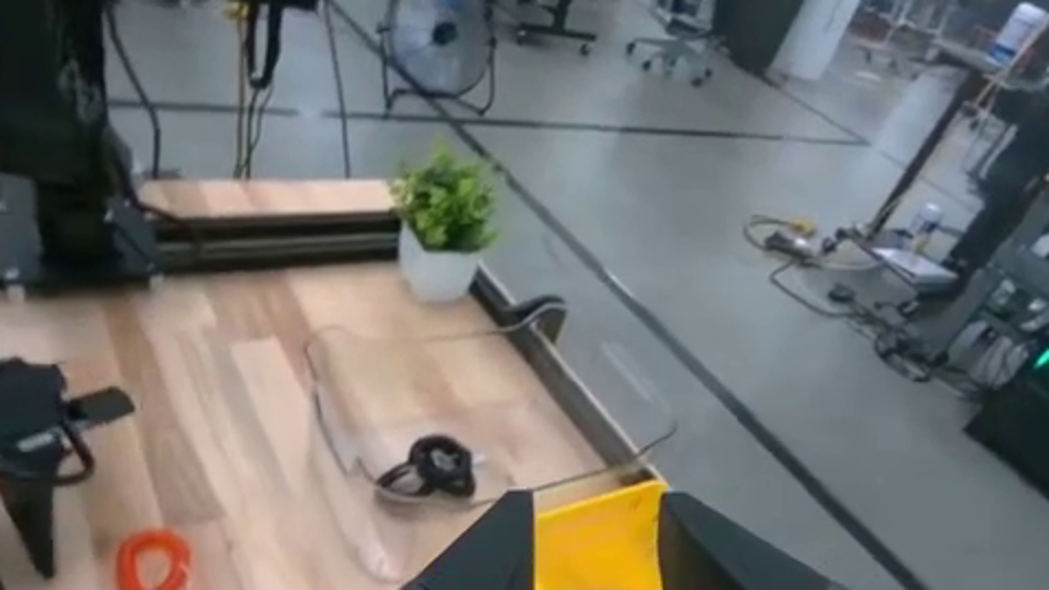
Jaw opening for the plant at (446, 196)?
=> 3.8 inches
Along the viewing direction, how far away is the yellow tray at (598, 536)?
=> 21.9 inches
How far away from the viewer does the plant at (446, 196) sit?
=> 26.2 inches
